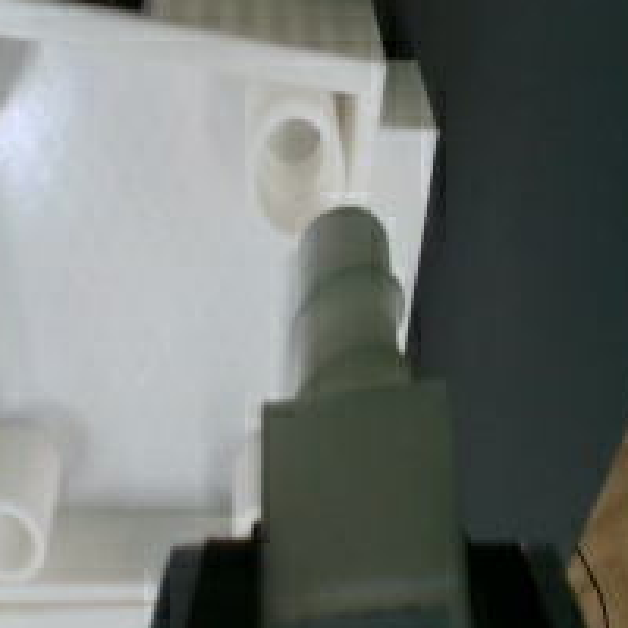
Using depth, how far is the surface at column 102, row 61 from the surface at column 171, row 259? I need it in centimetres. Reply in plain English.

The distance separating the surface at column 102, row 61 and the surface at column 171, row 259 is roughly 5.0 cm.

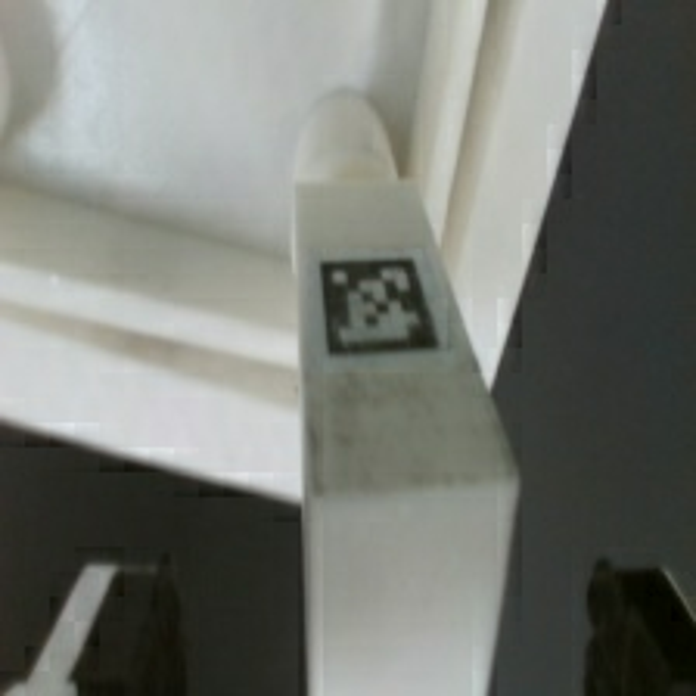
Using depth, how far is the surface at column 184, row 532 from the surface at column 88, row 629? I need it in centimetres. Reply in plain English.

The distance separating the surface at column 184, row 532 and the surface at column 88, row 629 is roughly 13.5 cm.

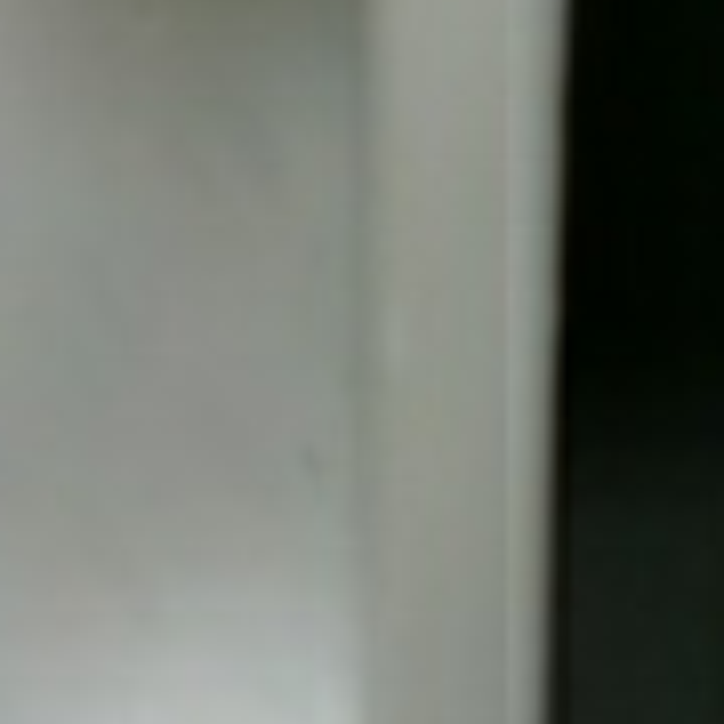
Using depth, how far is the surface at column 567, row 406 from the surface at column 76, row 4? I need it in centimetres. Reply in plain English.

The distance separating the surface at column 567, row 406 and the surface at column 76, row 4 is roughly 3.2 cm.

